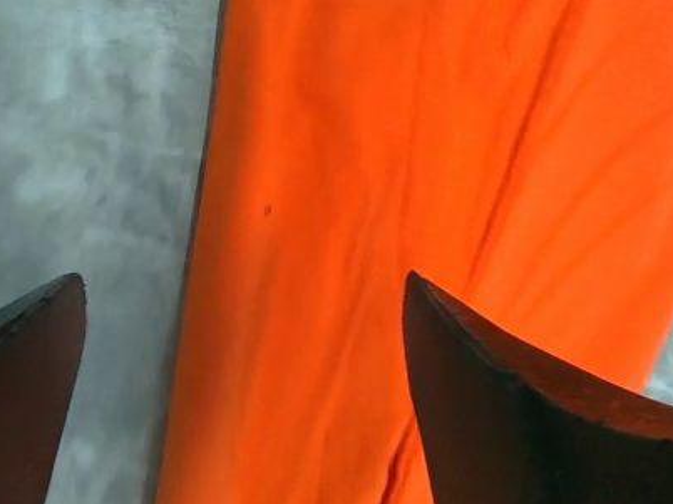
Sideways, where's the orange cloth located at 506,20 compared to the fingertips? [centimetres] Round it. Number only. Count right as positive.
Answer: 8
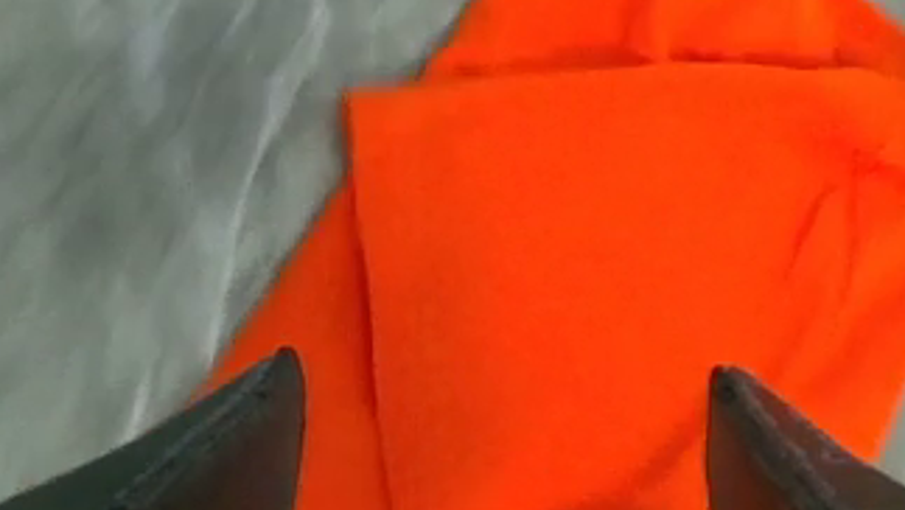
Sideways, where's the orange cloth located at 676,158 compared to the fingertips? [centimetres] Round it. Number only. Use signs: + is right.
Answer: 4
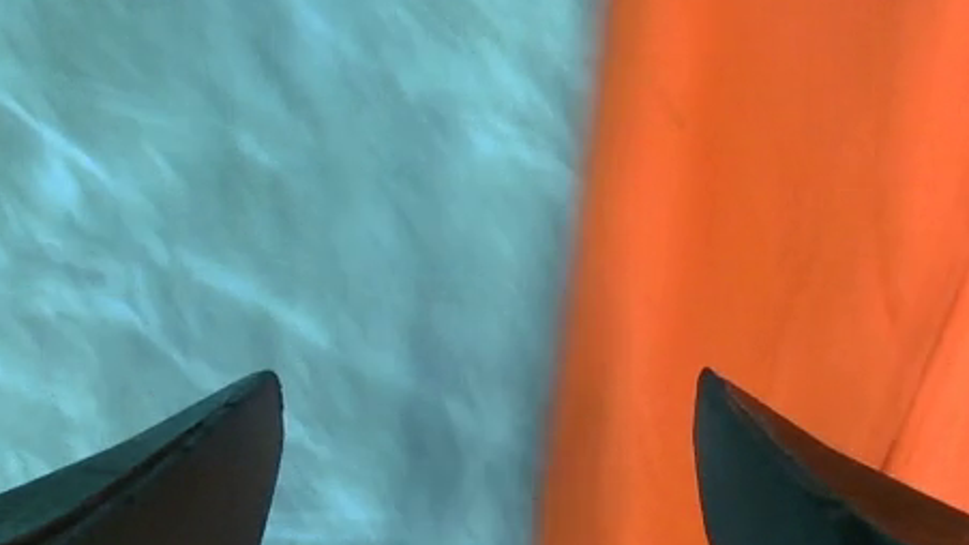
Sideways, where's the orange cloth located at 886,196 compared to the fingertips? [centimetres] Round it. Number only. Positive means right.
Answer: 10
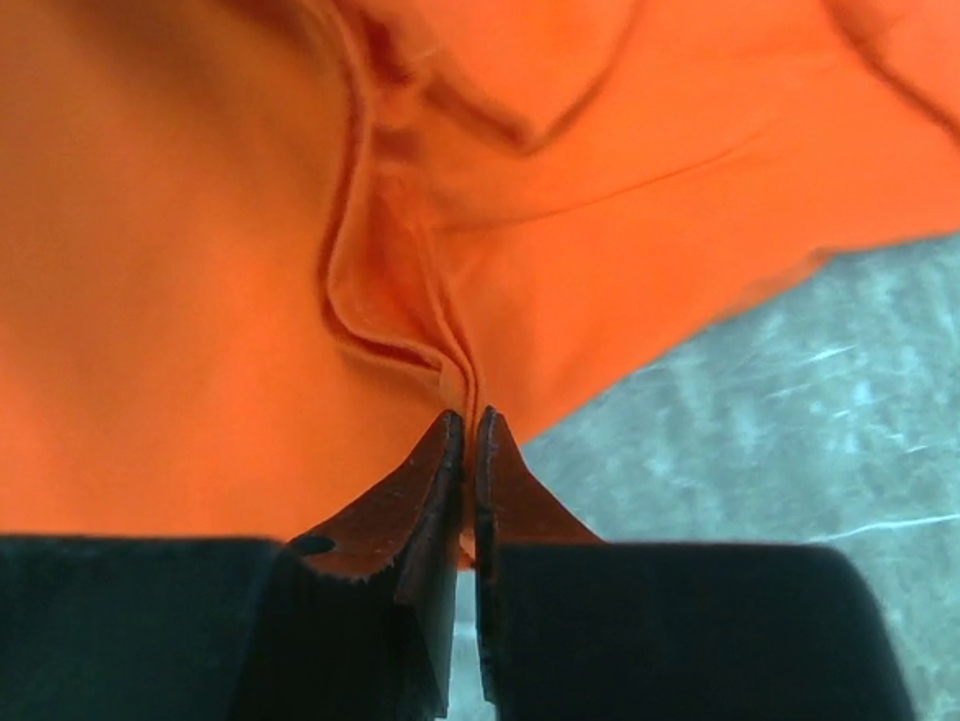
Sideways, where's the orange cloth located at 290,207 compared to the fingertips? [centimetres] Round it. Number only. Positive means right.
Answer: -5
